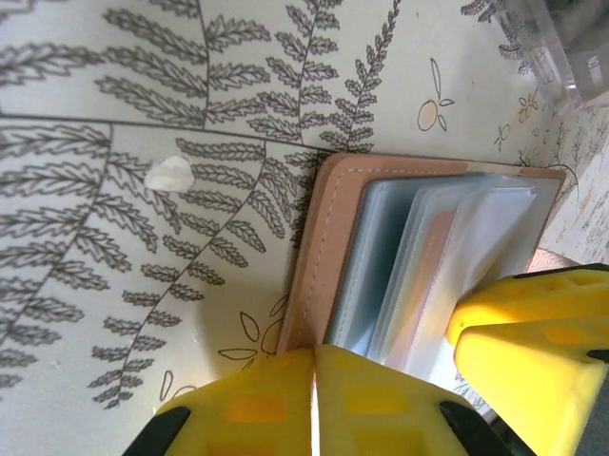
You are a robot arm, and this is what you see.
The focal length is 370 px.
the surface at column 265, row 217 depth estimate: 0.072 m
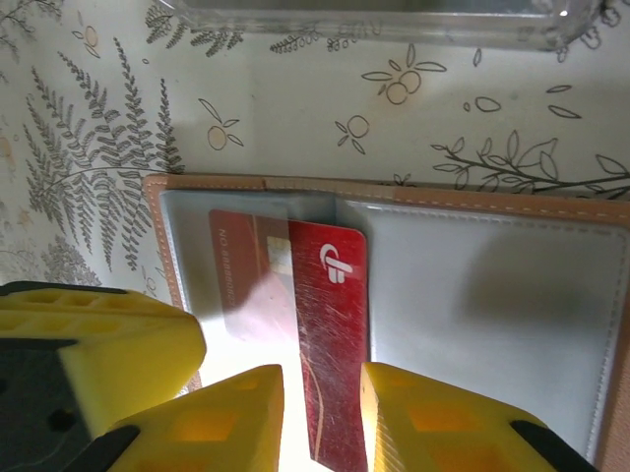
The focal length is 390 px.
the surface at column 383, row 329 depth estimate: 0.101 m
